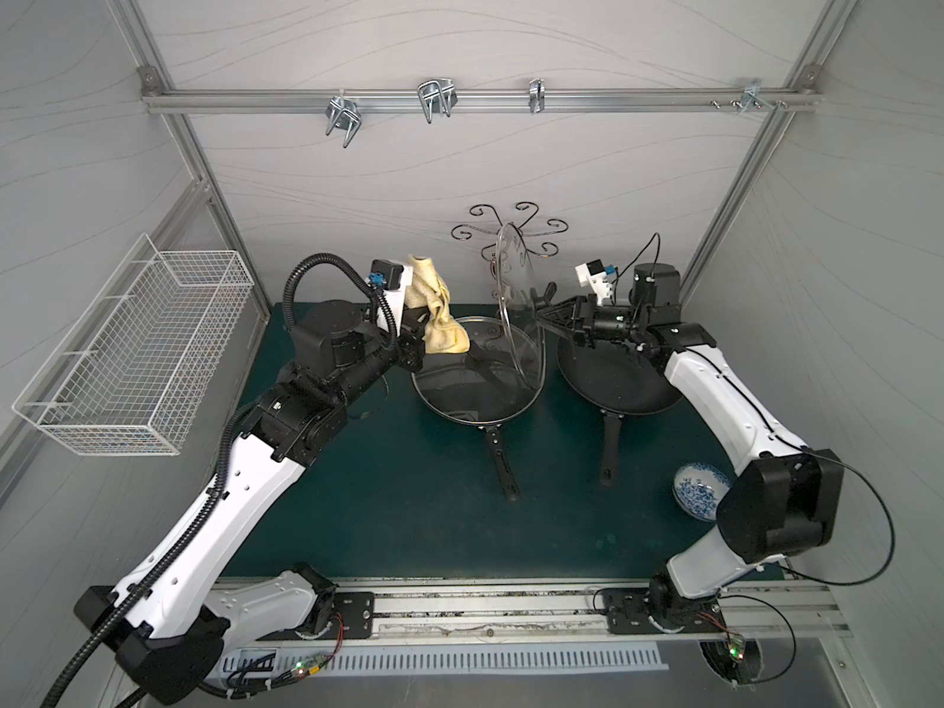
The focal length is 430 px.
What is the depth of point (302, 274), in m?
0.41
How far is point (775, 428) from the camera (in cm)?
48.5
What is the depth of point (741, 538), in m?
0.48
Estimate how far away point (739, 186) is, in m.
0.96
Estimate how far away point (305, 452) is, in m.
0.45
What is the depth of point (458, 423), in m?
0.91
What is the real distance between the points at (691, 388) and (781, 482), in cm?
15.5
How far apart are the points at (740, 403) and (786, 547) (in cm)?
15.7
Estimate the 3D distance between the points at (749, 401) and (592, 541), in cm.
45.6
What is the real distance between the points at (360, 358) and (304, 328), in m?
0.07
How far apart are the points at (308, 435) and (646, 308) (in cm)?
50.3
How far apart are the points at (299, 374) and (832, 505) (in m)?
0.59
